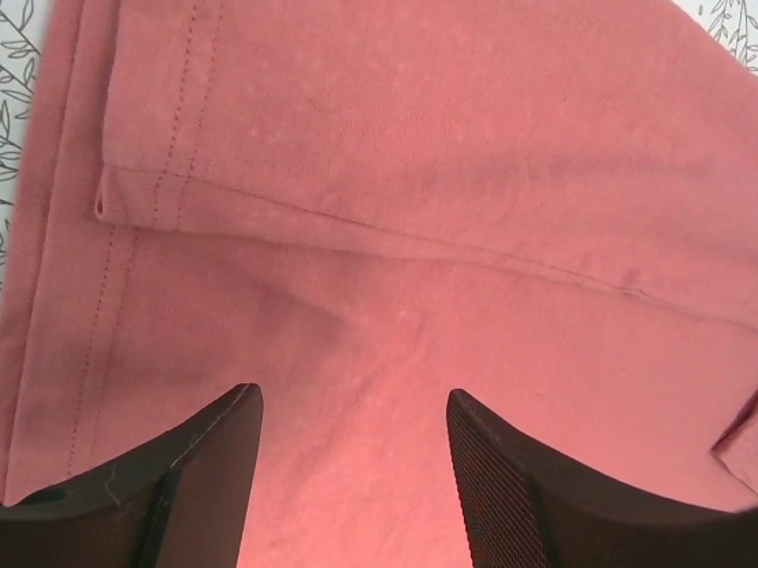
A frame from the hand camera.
The gripper's remaining advance to be level with the dusty rose t-shirt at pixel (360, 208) is 1.6 inches.
With respect to the gripper tips, the lateral displacement of the dusty rose t-shirt is 0.1 inches to the right.
